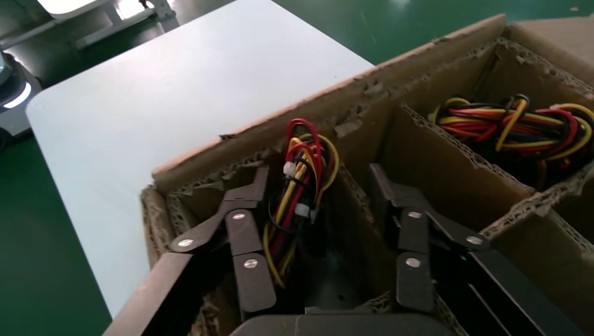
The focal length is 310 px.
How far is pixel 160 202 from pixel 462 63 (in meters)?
0.224

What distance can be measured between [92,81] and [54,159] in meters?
0.198

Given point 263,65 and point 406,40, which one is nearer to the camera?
point 263,65

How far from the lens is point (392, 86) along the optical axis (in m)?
0.204

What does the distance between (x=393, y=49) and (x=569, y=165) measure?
67.67 inches

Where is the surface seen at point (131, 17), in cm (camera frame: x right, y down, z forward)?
(-104.8, -96.2, 189.0)

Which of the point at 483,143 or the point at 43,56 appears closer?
the point at 483,143

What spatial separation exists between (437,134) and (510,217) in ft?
0.208

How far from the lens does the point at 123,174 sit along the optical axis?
50.1 cm

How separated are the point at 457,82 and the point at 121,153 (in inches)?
20.43

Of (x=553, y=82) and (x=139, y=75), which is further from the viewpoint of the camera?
(x=139, y=75)

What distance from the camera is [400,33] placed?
5.810 feet

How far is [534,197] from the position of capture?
152mm

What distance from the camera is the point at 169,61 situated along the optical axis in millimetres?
650

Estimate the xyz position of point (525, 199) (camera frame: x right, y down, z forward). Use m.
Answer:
(0.115, 0.015, 0.154)

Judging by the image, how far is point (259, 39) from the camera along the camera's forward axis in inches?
26.70

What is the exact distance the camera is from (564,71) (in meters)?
0.210

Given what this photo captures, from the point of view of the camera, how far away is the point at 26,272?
1.070 m

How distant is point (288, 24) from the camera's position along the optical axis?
0.708 metres

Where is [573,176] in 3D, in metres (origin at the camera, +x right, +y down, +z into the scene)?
(0.144, 0.003, 0.159)

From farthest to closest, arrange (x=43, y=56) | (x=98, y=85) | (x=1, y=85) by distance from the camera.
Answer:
(x=43, y=56) → (x=1, y=85) → (x=98, y=85)

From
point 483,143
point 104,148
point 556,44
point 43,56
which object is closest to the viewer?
point 483,143

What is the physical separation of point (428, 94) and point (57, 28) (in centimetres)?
240.1
